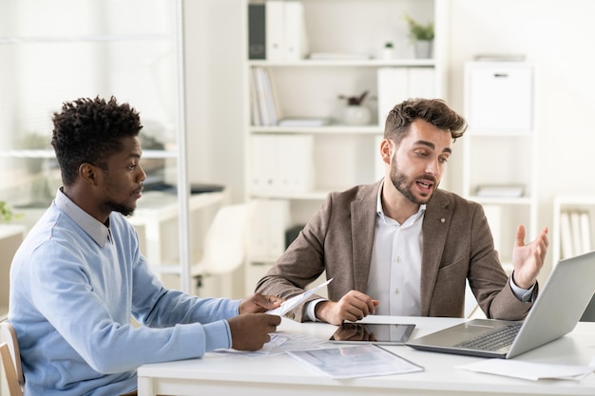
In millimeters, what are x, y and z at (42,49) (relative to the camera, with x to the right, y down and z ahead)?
(-1168, -679, 3828)

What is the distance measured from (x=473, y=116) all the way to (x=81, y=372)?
2.83 metres

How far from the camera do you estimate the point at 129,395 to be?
1.92m

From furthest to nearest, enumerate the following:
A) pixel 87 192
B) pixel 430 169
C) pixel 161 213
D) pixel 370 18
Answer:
pixel 370 18, pixel 161 213, pixel 430 169, pixel 87 192

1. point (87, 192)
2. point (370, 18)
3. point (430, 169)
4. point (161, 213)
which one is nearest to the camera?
point (87, 192)

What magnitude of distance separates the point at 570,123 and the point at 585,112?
9cm

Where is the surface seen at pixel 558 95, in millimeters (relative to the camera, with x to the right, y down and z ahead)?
(1357, -534, 4352)

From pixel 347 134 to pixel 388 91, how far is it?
1.43 feet

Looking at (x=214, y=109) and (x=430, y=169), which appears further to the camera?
(x=214, y=109)

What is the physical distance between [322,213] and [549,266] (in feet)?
7.78

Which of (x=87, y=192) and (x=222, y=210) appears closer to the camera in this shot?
(x=87, y=192)

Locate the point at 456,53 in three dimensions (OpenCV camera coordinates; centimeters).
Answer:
(84, -77, 444)

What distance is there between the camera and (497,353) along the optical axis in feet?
5.73

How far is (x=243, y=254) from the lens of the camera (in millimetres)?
4211

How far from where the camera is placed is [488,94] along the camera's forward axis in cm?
416

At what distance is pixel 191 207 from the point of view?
13.6ft

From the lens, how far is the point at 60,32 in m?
3.81

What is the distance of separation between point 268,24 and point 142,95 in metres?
0.95

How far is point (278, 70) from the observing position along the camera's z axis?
466 cm

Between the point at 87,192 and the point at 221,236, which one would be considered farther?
the point at 221,236

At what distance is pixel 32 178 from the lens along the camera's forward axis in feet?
12.6

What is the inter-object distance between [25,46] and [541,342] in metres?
2.86

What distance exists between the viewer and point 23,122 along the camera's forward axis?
386cm
